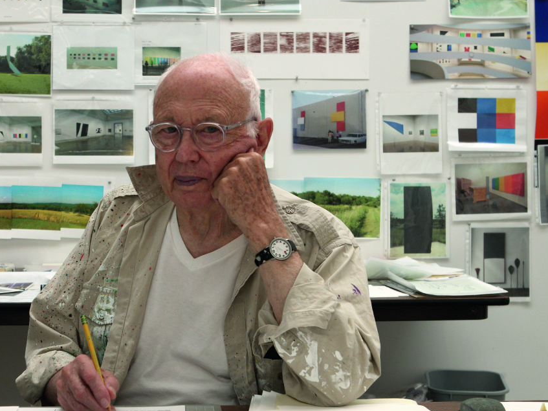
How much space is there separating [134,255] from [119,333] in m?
0.16

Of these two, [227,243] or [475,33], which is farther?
[475,33]

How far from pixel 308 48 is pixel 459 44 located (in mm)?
565

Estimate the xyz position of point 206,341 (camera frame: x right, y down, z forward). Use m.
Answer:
(-0.13, 0.26, 1.33)

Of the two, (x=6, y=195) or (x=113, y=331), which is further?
(x=6, y=195)

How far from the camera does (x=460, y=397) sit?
257 centimetres

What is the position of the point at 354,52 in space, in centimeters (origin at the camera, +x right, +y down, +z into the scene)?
(29, -57, 269)

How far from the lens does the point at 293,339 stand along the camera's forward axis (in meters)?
1.12

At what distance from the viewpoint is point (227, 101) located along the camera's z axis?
4.34 feet

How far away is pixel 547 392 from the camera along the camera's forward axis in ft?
9.19

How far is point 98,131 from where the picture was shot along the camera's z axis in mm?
2580

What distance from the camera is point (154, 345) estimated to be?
133cm

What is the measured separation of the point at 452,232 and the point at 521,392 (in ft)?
2.26

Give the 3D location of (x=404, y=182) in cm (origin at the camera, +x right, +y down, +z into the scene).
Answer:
(49, -9, 272)

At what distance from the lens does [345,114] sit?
8.80ft

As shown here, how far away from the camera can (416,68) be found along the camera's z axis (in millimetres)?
2718

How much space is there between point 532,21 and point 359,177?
86 cm

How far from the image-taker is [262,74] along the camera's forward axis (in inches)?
104

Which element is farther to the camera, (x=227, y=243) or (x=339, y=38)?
(x=339, y=38)

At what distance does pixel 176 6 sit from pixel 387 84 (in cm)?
84

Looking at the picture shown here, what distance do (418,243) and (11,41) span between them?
170 cm
